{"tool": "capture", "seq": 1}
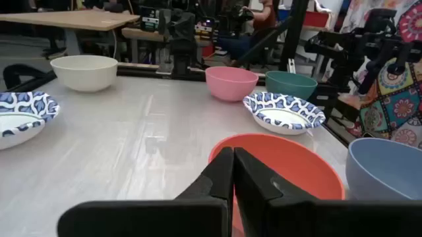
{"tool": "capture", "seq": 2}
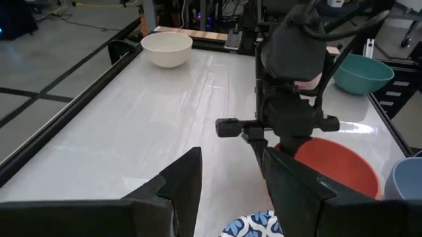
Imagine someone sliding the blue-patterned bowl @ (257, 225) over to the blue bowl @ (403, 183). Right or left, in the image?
Right
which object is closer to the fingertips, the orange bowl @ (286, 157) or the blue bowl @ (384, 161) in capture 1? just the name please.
The orange bowl
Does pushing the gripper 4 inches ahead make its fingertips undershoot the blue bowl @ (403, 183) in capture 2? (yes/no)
Yes
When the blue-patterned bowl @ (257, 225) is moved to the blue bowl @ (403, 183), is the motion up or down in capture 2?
Up
